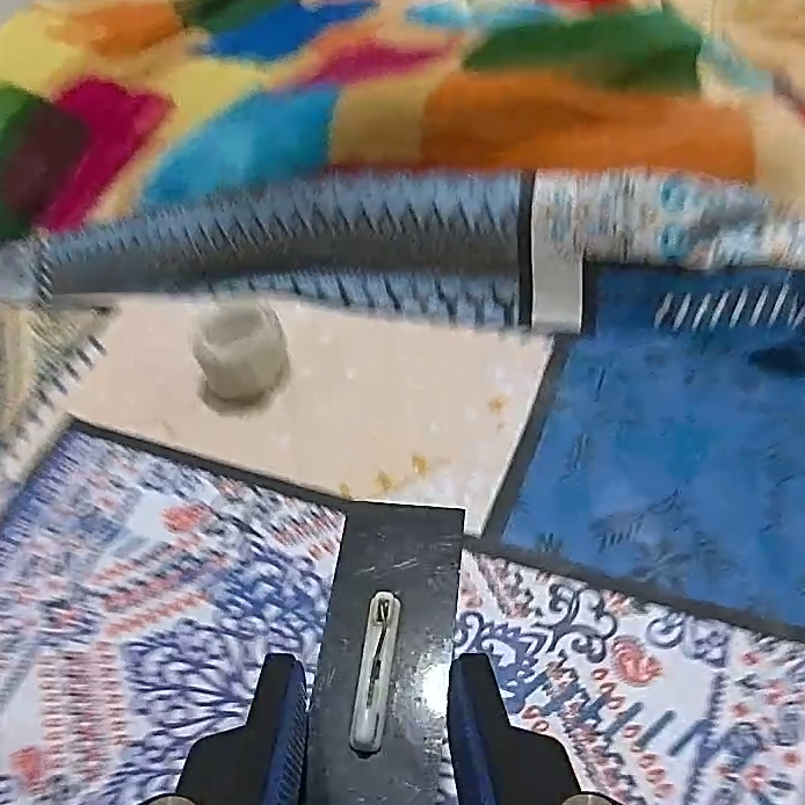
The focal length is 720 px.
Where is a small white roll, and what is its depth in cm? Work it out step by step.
Position in the image: (241, 350)
Edge pixels: (199, 365), (284, 336)
Apparent size = √((284 - 199)² + (365 - 336)²) = 90 px
Actual size ≈ 3.5 cm
Distance from the camera = focal length · actual size / apparent size = 720 · 3.5 / 90 = 28.0 cm
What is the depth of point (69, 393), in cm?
30.6
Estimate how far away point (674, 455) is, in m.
0.234
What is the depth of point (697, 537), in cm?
21.5
